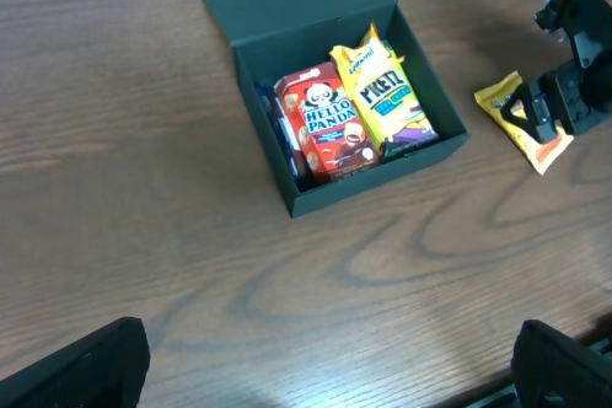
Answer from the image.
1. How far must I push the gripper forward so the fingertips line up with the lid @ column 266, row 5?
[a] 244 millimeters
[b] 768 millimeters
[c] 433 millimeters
c
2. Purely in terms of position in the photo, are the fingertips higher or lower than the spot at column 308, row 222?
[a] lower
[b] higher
a
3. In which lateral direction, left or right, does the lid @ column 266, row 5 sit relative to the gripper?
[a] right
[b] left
b
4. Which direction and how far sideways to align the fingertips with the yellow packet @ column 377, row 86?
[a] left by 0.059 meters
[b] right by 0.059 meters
b
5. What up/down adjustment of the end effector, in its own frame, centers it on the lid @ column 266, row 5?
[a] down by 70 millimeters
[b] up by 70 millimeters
b
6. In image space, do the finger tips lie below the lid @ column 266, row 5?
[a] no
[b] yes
b
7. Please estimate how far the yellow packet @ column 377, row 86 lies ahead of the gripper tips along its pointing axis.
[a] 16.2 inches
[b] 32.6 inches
a
